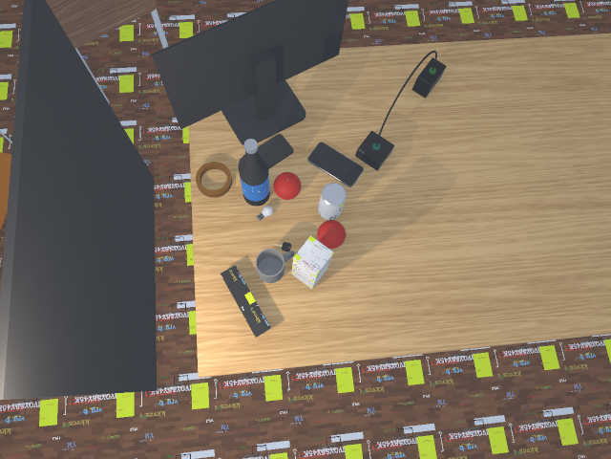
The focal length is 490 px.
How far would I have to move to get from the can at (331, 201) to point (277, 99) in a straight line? 1.3 feet.
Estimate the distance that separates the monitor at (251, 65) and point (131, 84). 5.0 feet.
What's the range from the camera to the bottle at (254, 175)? 3.9 feet.
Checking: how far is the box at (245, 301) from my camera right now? 4.2 feet.
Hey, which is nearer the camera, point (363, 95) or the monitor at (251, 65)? The monitor at (251, 65).
